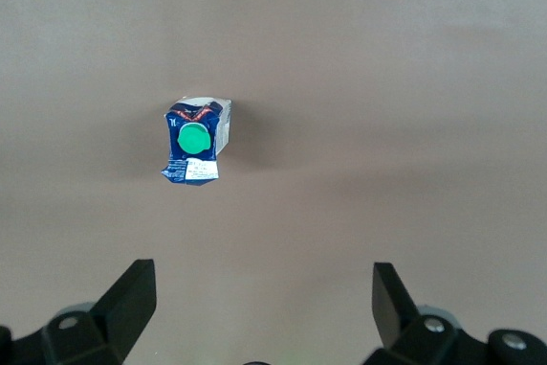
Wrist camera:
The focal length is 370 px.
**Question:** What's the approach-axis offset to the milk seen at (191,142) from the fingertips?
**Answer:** It's 24.1 cm.

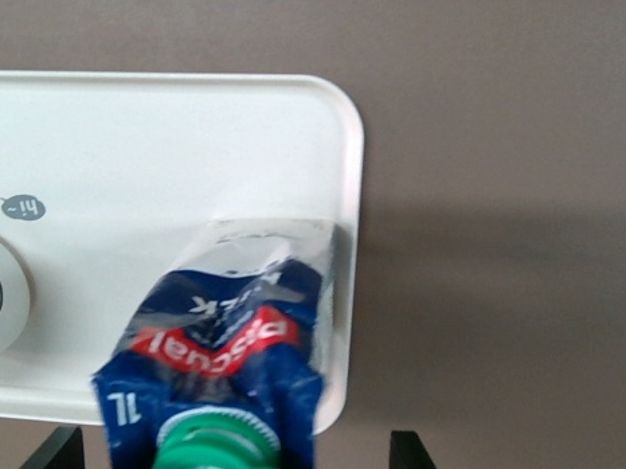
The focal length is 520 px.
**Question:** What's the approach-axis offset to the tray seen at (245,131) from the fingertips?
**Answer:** It's 14.3 cm.

